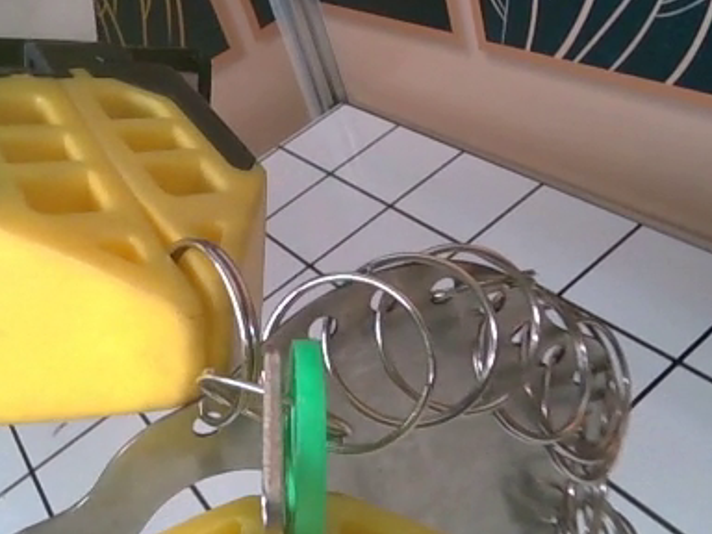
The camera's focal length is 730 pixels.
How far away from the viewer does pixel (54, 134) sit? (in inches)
Depth: 4.4in.
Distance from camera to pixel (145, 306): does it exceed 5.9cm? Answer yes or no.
Yes.
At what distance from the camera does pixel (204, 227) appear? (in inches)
4.0in, roughly.
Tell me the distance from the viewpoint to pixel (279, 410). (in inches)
Estimated at 3.0in.
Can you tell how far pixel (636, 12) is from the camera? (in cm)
Roughly 52.7cm from the viewpoint.
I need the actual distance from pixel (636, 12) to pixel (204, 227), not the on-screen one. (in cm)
50.5cm
